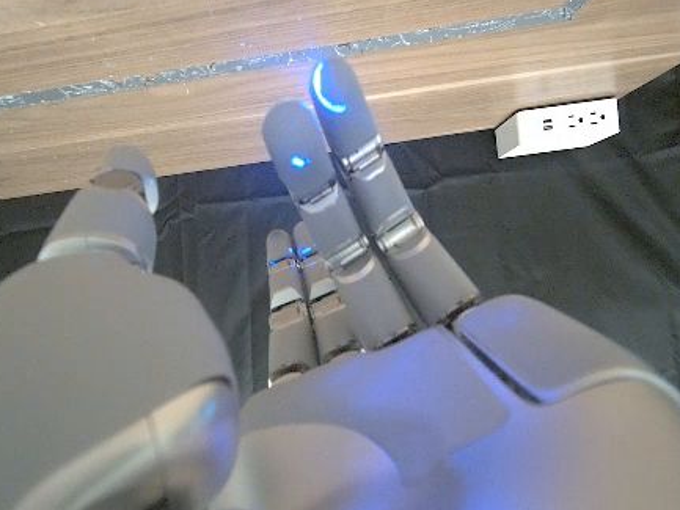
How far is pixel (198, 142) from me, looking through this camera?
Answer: I'd estimate 44.5 centimeters.
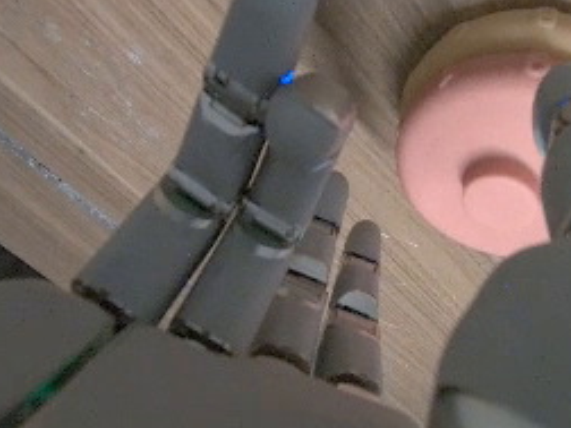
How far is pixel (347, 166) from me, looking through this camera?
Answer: I'd estimate 26.0 centimeters.
